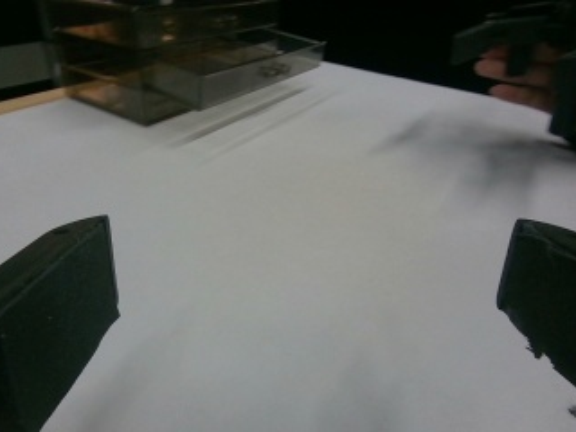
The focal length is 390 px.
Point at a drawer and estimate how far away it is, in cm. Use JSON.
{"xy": [135, 26], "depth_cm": 33.5}
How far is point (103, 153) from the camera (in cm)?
33.2
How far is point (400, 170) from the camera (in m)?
0.343
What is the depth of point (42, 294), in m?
0.065
